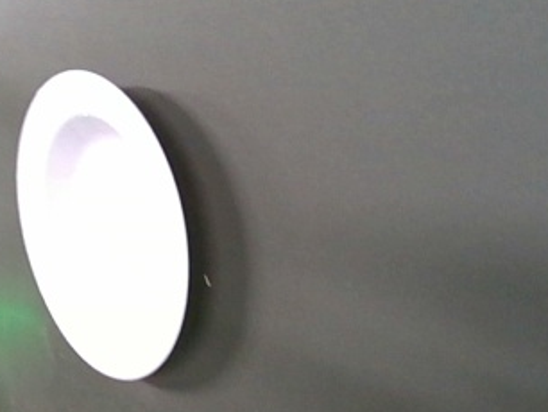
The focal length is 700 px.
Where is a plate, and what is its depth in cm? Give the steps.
Location: (106, 221)
Edges: (69, 70), (138, 380)
Apparent span = √((138 − 69)² + (380 − 70)²) = 318 px
Physical span ≈ 21.5 cm
Distance = focal length × physical span / apparent span = 700 × 21.5 / 318 = 47.3 cm
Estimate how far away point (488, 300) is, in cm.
29.8
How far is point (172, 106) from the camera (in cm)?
44.4
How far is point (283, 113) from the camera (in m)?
0.370
